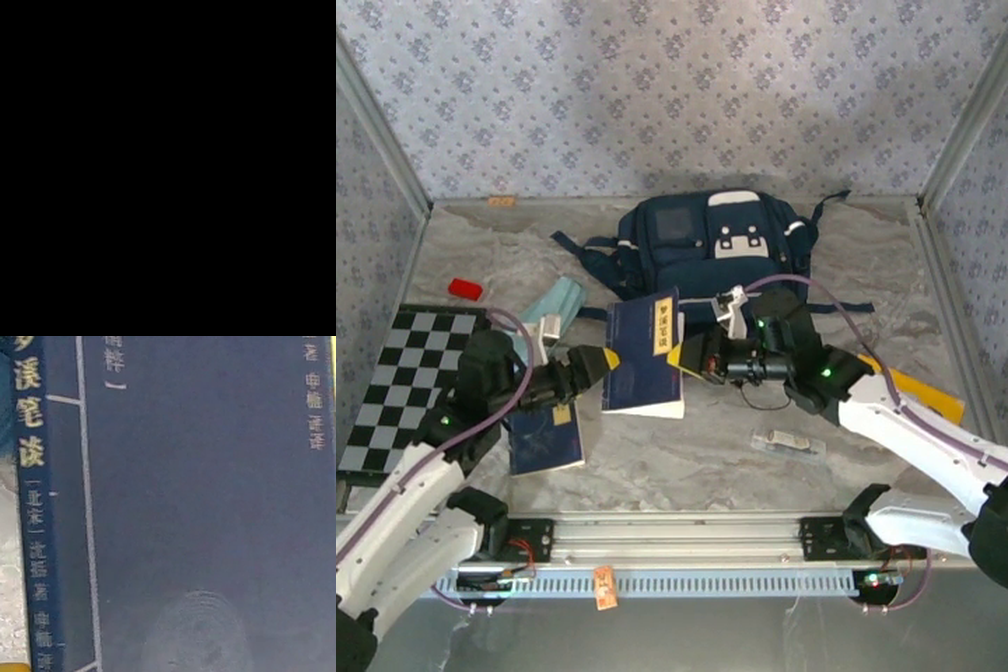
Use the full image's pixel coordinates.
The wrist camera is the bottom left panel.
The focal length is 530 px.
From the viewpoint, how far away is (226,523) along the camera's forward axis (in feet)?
0.395

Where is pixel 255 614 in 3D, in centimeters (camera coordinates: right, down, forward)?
(2.1, 2.6, 12.5)

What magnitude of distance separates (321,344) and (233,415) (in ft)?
0.124

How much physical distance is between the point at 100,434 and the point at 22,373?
0.059ft

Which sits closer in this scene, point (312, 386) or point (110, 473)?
point (110, 473)

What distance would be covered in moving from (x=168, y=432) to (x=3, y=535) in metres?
0.236

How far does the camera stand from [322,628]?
0.138m

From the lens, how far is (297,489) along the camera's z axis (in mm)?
133

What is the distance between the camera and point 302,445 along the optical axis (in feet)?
0.441

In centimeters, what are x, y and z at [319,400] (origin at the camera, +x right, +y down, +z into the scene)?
(4.0, -2.7, 13.8)

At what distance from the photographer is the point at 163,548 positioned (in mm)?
110

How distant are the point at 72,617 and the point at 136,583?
0.014 metres

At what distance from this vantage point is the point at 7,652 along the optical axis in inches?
12.43

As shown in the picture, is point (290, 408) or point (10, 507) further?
point (10, 507)

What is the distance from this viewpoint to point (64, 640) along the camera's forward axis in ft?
0.320

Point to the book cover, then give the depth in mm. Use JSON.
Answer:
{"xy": [214, 505], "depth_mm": 118}

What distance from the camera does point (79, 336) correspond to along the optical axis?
101 mm

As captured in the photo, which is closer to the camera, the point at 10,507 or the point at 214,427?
the point at 214,427
